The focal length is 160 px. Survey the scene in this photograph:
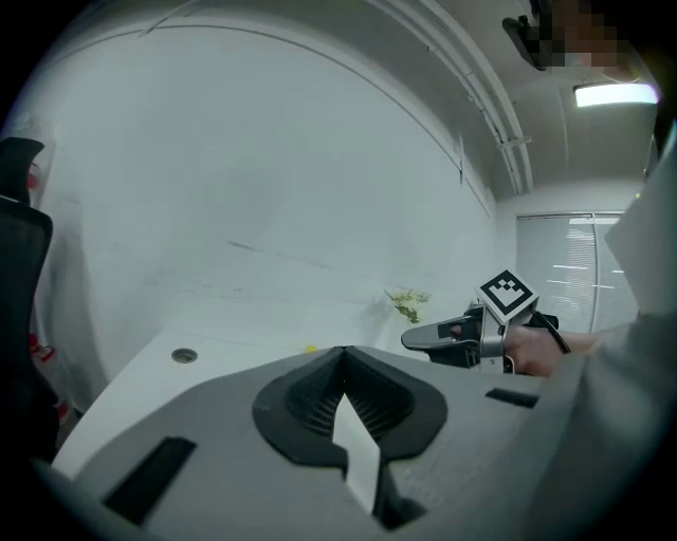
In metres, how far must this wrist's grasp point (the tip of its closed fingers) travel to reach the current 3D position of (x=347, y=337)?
0.599

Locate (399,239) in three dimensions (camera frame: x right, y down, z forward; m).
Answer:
(0.295, -0.151, 0.761)

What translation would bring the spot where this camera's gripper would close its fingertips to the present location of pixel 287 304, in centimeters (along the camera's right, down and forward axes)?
(-19.3, 7.1, 42.7)

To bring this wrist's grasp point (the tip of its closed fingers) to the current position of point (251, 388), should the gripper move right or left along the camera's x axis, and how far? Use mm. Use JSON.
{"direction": "left", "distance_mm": 48}

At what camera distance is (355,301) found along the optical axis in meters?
0.665

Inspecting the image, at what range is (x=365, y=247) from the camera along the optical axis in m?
0.670

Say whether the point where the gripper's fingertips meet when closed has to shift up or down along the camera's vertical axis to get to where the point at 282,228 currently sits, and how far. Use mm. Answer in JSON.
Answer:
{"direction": "up", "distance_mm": 192}

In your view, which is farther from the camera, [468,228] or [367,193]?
[468,228]

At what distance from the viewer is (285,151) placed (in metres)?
0.488

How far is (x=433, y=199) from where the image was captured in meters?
0.893

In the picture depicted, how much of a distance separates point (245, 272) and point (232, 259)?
0.060 metres

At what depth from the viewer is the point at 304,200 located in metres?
0.538

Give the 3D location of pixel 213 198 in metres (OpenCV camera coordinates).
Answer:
(-0.401, -0.226, 0.402)

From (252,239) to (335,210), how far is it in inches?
12.68

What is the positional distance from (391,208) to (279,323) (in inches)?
27.74

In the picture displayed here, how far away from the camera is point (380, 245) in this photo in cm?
70.7

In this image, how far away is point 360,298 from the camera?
674 millimetres

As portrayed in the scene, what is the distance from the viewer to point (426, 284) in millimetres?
899

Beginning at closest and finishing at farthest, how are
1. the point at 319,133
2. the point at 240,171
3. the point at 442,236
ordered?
the point at 240,171
the point at 319,133
the point at 442,236

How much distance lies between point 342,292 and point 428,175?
0.933 meters

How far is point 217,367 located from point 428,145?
1.685 meters

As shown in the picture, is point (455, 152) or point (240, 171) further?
point (455, 152)

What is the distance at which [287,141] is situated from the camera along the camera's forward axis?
1.593ft

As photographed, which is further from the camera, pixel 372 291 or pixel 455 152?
pixel 455 152

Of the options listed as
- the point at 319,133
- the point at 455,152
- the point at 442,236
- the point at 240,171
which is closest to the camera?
the point at 240,171

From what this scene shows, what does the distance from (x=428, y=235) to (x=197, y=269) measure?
3.641 feet

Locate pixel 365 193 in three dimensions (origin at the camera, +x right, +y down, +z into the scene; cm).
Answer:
(11.0, -33.1, 65.4)
